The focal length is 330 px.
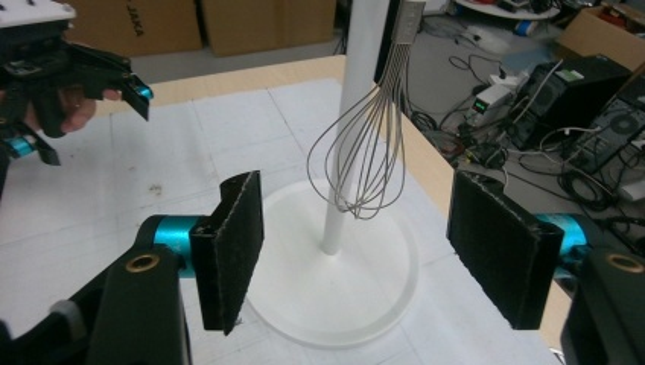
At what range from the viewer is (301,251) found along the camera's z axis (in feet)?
1.206

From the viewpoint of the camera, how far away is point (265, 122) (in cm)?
52.4

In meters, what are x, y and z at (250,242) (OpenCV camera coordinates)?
(-0.020, 0.017, 0.091)

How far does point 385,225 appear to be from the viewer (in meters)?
0.400

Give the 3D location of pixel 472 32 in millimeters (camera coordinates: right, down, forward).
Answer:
(1025, -1021, 2243)

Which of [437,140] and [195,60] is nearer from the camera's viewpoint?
[437,140]

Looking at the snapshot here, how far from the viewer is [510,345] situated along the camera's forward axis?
0.329 meters

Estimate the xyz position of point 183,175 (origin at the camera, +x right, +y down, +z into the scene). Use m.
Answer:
(-0.185, -0.009, 0.440)

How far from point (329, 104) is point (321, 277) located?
1.058ft

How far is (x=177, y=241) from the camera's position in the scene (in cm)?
7.3

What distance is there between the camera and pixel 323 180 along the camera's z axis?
17.36 inches

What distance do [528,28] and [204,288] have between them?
9.214ft

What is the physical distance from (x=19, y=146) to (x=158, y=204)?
154mm

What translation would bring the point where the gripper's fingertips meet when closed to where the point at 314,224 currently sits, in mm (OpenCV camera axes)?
(-18, 44, 281)

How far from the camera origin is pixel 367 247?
37.8 cm

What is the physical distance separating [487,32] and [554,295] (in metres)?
2.373

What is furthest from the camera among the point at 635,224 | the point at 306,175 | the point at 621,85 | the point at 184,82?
the point at 621,85

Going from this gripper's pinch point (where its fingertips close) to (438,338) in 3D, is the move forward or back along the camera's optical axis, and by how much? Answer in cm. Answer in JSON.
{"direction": "forward", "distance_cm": 21.6}

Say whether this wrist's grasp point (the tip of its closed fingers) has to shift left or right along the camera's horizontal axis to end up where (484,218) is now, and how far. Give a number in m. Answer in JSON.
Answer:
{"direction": "right", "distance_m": 0.032}

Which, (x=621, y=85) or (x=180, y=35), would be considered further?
(x=180, y=35)

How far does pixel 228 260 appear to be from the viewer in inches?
2.95

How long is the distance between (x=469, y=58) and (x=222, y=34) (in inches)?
56.93

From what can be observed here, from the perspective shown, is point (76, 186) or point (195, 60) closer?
point (76, 186)

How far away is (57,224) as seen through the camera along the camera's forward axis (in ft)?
1.242

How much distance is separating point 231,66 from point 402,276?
5.430ft

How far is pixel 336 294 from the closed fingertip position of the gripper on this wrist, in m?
0.250

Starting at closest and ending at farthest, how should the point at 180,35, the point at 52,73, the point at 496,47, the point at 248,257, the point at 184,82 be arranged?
1. the point at 248,257
2. the point at 52,73
3. the point at 184,82
4. the point at 180,35
5. the point at 496,47
